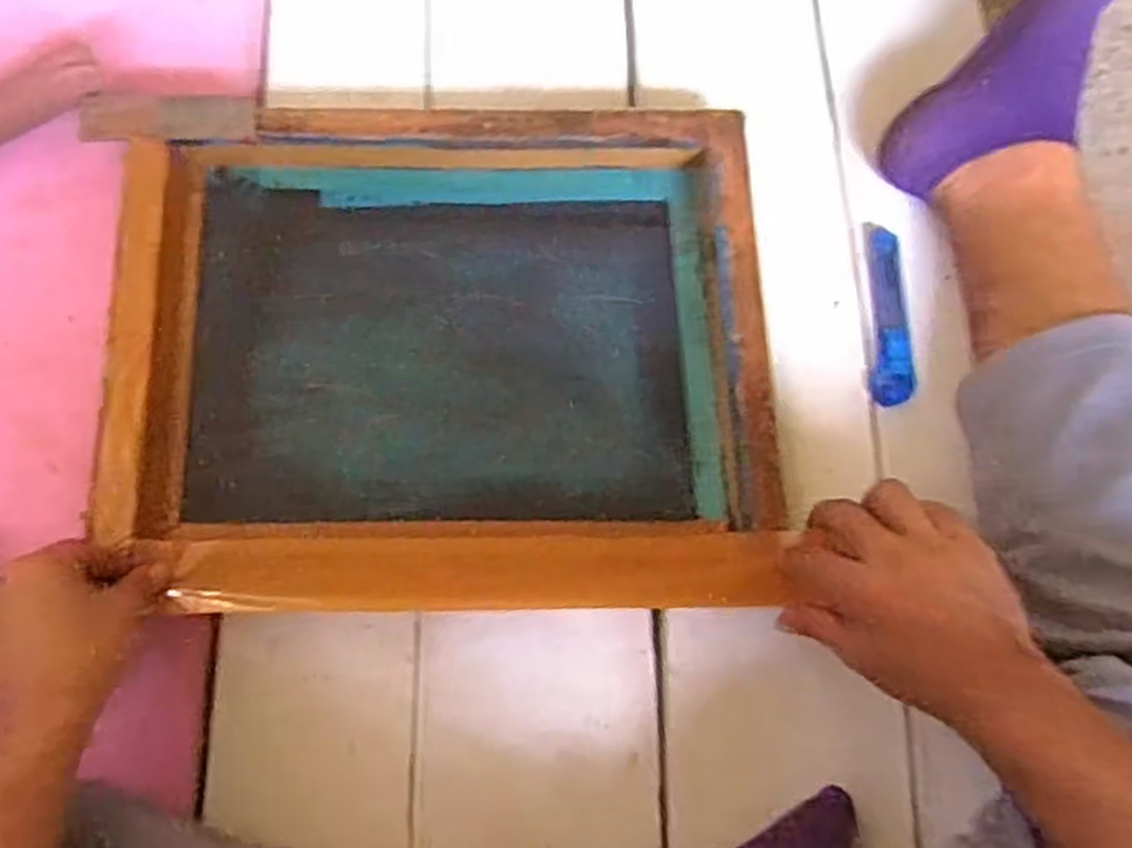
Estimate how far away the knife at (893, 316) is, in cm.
67.7
